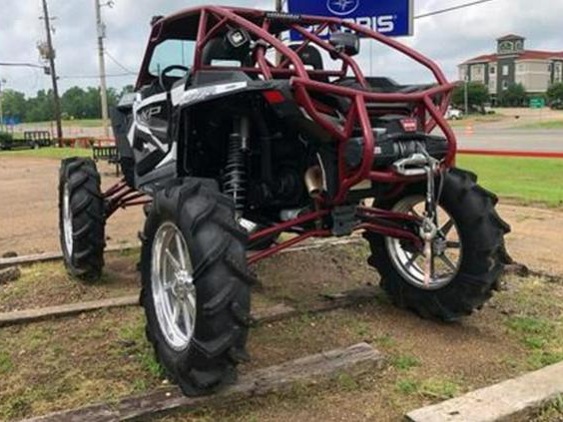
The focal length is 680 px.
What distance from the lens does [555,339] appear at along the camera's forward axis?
4.52 meters

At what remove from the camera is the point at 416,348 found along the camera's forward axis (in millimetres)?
4452

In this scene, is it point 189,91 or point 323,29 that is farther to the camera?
point 323,29

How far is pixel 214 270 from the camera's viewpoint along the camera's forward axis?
3457mm

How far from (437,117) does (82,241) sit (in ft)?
11.1

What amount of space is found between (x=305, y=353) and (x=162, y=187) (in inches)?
56.8

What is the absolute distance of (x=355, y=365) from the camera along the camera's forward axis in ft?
13.0

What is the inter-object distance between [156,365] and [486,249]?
2231mm

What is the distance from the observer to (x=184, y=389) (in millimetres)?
3530

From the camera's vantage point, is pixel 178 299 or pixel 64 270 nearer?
pixel 178 299

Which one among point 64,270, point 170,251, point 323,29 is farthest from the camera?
point 64,270

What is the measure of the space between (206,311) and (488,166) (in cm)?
1472

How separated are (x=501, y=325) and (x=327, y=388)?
1.68 m

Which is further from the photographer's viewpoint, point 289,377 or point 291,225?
point 291,225

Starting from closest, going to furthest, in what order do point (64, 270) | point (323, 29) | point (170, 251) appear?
point (170, 251) < point (323, 29) < point (64, 270)

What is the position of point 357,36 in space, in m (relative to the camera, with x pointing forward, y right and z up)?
(4.86, 0.55, 1.25)

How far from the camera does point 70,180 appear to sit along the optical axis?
620 centimetres

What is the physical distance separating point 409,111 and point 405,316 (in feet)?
5.54

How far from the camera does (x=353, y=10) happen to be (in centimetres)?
1128

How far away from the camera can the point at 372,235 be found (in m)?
5.35

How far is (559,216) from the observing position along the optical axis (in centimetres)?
906

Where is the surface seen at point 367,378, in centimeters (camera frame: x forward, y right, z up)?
(393, 50, -97)

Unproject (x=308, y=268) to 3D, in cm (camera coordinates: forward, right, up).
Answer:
(656, 26, -56)
